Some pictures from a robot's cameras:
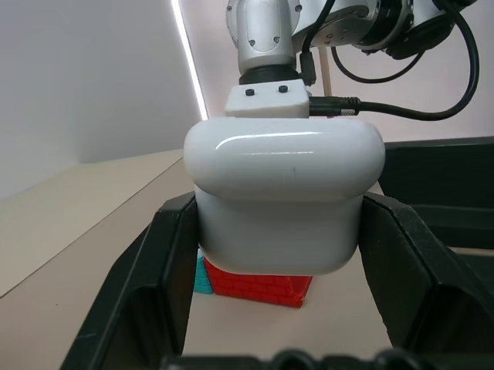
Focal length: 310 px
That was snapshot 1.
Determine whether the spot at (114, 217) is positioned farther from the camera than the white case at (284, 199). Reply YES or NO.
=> YES
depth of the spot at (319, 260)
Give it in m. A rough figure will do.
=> 0.09 metres
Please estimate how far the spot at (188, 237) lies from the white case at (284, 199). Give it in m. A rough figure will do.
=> 0.03 metres
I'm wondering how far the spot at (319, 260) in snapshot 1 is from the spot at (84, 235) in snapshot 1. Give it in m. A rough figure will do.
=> 0.36 metres
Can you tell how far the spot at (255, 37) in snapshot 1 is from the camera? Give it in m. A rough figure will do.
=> 0.22 metres
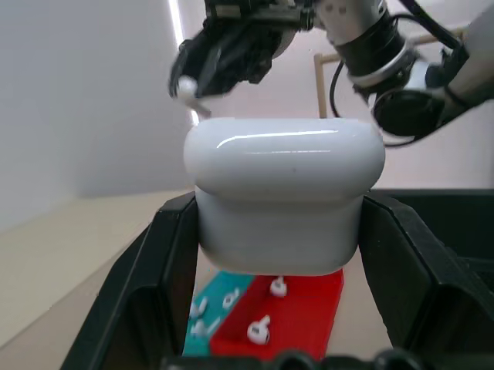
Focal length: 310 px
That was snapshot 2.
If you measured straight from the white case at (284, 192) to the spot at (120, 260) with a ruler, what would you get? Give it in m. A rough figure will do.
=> 0.04 metres
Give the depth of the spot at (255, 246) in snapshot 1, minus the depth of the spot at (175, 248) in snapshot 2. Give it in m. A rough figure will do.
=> 0.02 metres
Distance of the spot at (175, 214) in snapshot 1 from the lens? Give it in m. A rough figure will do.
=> 0.08 metres
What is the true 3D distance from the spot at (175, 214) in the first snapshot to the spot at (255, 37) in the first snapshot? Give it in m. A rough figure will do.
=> 0.18 metres
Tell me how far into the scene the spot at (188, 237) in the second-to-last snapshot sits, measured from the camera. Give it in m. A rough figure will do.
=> 0.08 metres
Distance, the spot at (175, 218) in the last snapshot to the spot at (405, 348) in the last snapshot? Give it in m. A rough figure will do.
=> 0.06 metres
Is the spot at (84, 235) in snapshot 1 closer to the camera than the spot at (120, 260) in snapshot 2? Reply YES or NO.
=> NO
